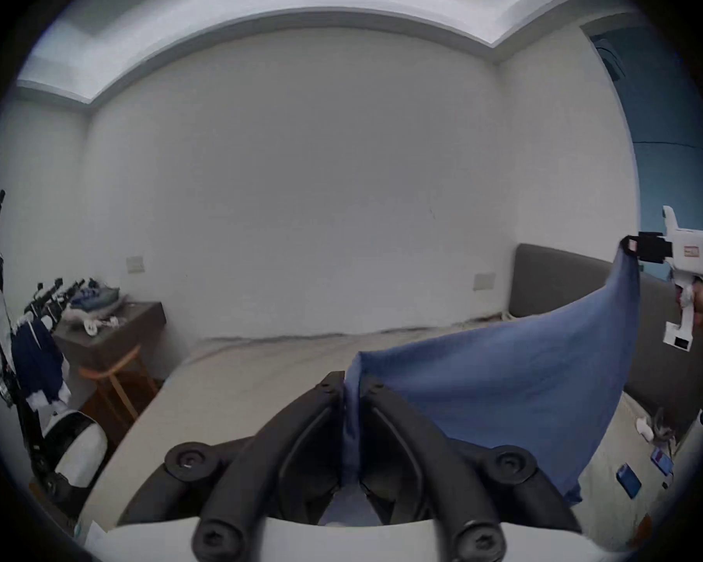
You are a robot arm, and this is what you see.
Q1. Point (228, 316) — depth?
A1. about 110.6 cm

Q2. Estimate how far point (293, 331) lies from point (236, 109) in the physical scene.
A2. about 126.1 cm

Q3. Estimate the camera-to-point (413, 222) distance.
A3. about 108.7 cm

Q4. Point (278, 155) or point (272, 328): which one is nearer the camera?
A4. point (278, 155)

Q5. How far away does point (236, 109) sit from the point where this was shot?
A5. about 82.5 cm

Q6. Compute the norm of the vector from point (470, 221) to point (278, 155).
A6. about 109.0 cm

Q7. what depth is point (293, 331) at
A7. about 116.9 cm

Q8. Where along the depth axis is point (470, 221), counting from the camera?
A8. about 111.5 cm

